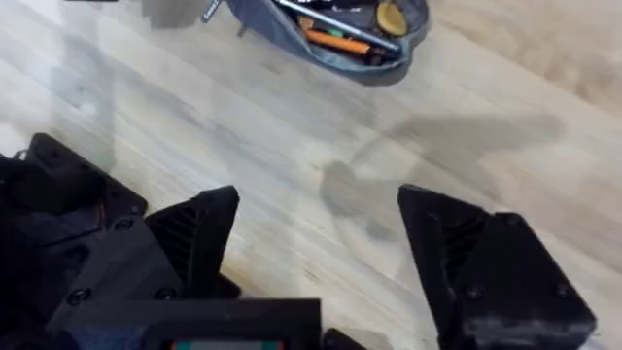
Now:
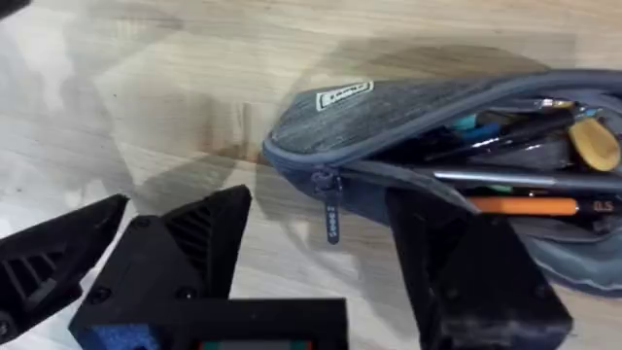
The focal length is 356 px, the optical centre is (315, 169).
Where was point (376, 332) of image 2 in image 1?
[250, 127]
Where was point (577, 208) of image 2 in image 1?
[367, 49]
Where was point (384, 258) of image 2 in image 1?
[268, 77]
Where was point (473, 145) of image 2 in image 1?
[326, 0]
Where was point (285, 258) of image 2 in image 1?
[210, 62]
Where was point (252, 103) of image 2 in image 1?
out of view
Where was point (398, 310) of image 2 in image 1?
[267, 115]
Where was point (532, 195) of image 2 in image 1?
[349, 39]
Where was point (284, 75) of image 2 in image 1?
out of view
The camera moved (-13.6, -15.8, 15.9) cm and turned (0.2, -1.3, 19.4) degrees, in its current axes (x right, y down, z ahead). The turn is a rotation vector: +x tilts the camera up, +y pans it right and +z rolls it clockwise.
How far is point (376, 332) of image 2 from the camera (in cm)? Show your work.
Match in image 1: (250, 127)
Lens distortion: small
Without the rotation = (250, 127) rotated by (-0.2, 1.3, -19.4) degrees = (248, 151)
Disparity in y = 151 − 332 = -181 px
Pixels from centre = 151 − 169 = -18 px
Depth = (focal length × move down − pixels from centre × move ahead) ÷ disparity = (356 × (-15.8) − (-18) × 15.9) ÷ (-181) = (-5624.8 − (-286.2)) ÷ (-181) = -5338.6 ÷ (-181) = 29.5 cm
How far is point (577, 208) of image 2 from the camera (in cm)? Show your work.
Match in image 1: (367, 49)
Lens distortion: small
Without the rotation = (367, 49) rotated by (-0.2, 1.3, -19.4) degrees = (332, 38)
Disparity in x = 332 − 577 = -245 px
Pixels from centre = 332 − 315 = 17 px
Depth = (focal length × move right − pixels from centre × move ahead) ÷ disparity = (356 × (-13.6) − 17 × 15.9) ÷ (-245) = (-4841.6 − 270.3) ÷ (-245) = -5111.9 ÷ (-245) = 20.9 cm
